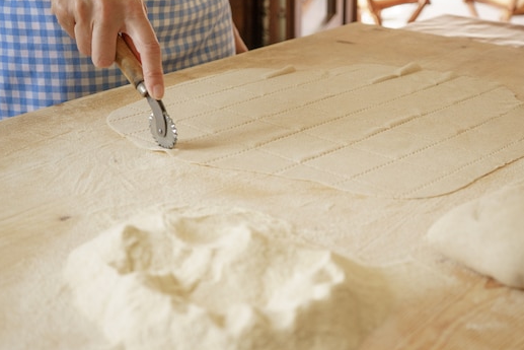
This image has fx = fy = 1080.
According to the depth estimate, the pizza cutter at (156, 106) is 4 ft from the camera.
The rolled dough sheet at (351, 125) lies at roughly 5 ft from the camera.
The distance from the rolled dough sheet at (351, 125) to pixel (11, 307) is 2 ft.
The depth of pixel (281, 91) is 5 ft.
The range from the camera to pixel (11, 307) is 3 ft.
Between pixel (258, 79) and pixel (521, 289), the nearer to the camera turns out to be pixel (521, 289).
